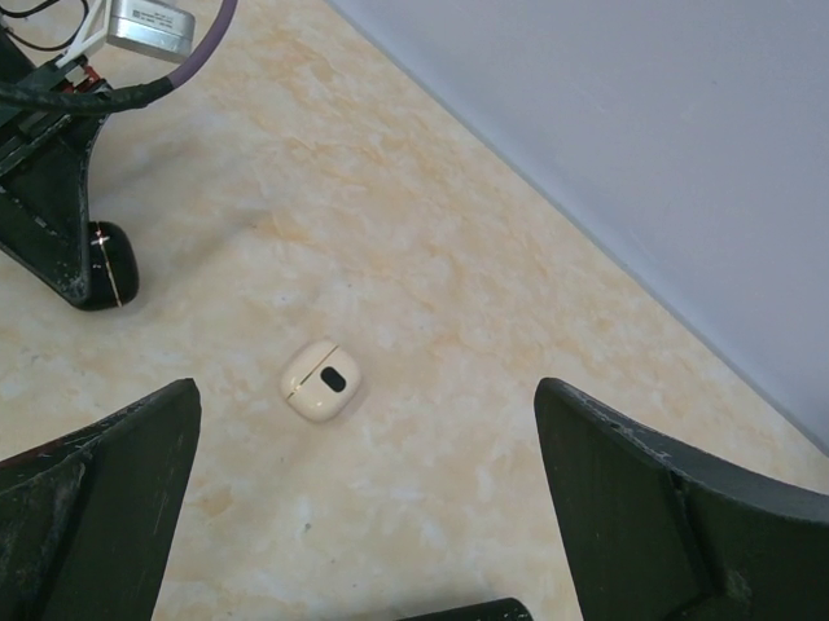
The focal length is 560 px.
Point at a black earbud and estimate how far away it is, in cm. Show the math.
Pixel: (113, 281)
Opposite edges: (107, 309), (117, 225)
Size in pixels = √((117 − 107)² + (309 − 225)²) = 85 px
True size ≈ 5.1 cm
Distance from the camera = focal length × true size ÷ size in pixels = 560 × 5.1 ÷ 85 = 33.6 cm
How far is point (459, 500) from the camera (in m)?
0.392
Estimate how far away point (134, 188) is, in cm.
40.5
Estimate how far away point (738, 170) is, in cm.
48.3
